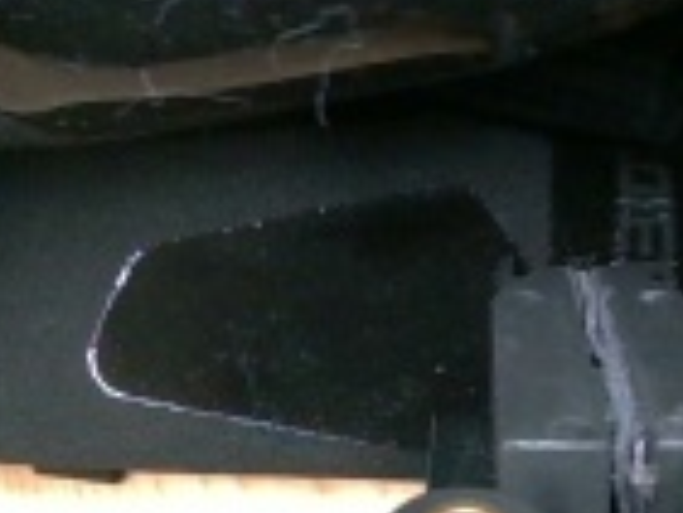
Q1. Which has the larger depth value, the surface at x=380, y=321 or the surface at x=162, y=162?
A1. surface at x=162, y=162

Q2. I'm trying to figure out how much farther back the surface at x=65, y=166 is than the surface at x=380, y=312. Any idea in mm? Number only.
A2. 23

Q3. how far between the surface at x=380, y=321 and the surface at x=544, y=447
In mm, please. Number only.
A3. 55

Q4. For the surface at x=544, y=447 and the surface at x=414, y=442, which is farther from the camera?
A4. surface at x=414, y=442

